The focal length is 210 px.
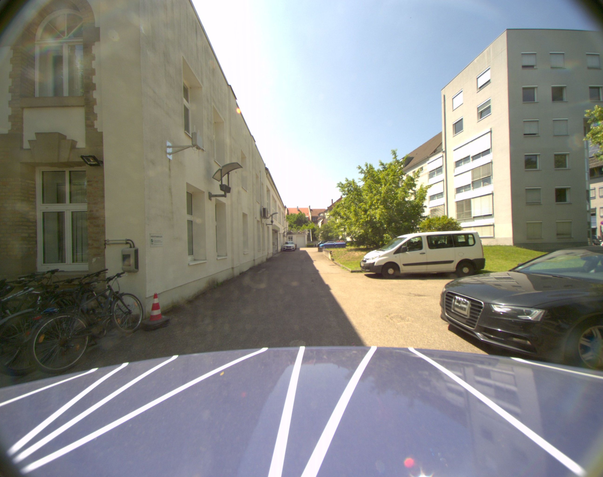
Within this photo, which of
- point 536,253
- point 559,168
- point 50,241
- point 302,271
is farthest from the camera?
point 559,168

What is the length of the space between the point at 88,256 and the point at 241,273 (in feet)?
23.0

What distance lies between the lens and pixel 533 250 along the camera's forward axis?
19.0 metres

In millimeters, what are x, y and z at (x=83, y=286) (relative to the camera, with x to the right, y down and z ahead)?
(-3664, 754, 3537)

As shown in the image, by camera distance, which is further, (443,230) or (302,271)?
(443,230)

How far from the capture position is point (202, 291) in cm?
671

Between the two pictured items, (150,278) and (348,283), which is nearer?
(150,278)

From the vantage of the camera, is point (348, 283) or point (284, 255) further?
point (284, 255)

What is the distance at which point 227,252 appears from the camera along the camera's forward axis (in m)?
9.12

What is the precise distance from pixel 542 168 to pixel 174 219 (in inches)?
1143

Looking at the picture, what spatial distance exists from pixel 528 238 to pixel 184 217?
27.0 m

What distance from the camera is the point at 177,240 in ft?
17.8

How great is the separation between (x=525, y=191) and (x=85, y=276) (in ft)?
95.9

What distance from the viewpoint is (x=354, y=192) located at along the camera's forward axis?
19.3m

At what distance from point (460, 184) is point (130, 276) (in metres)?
30.4

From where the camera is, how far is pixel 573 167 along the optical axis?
19.1 meters

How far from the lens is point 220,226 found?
349 inches

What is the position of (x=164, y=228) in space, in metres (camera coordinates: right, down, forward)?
(-3.19, -0.28, 4.89)

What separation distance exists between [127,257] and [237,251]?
6.05 meters

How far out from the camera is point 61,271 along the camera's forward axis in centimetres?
450

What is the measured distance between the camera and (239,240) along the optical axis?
35.6 feet

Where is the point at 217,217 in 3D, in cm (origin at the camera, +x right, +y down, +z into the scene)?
(-357, -96, 886)

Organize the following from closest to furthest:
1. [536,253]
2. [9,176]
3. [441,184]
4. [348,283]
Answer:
[9,176], [348,283], [536,253], [441,184]
